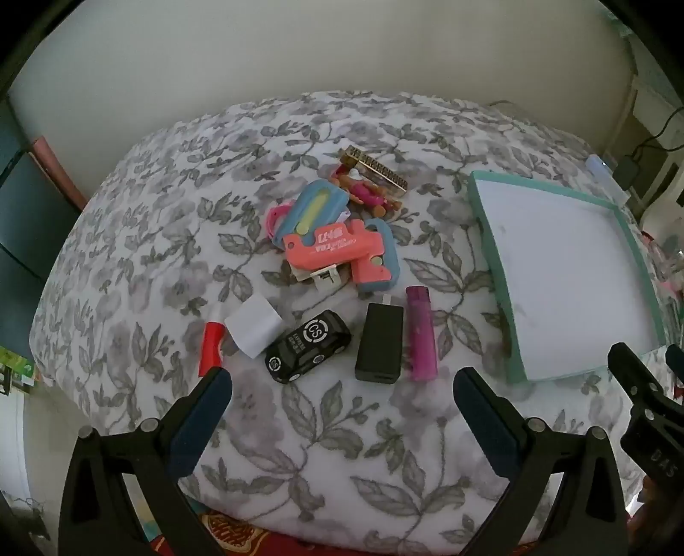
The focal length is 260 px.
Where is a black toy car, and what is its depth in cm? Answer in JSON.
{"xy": [321, 336], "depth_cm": 19.2}
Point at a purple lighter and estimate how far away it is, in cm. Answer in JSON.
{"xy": [423, 356], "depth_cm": 19.5}
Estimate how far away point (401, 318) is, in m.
0.181
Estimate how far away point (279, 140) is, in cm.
36.2
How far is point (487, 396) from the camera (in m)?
0.077
